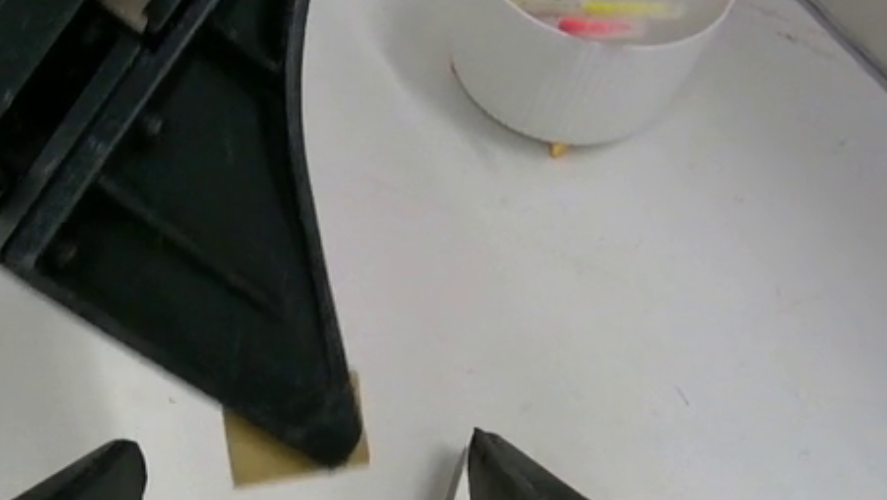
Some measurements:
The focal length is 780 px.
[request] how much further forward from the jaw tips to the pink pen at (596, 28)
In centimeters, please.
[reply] roughly 29.7 cm
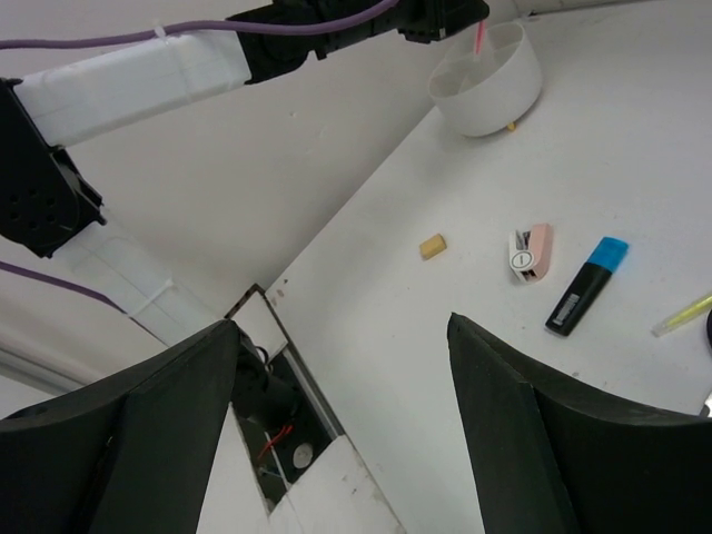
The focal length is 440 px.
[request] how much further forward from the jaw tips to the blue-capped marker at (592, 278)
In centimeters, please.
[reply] roughly 17.1 cm
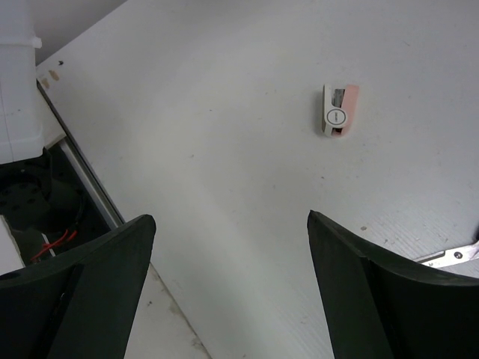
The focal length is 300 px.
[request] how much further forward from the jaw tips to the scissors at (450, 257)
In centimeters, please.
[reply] roughly 4.5 cm
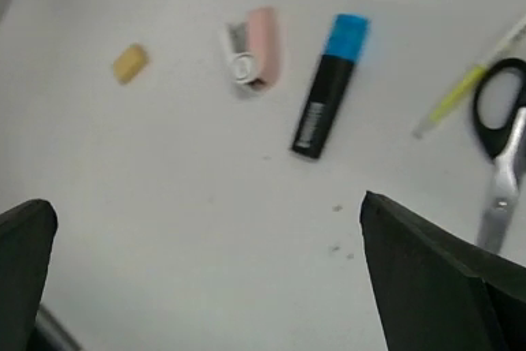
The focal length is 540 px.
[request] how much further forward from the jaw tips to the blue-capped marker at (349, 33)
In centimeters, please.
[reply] roughly 21.8 cm
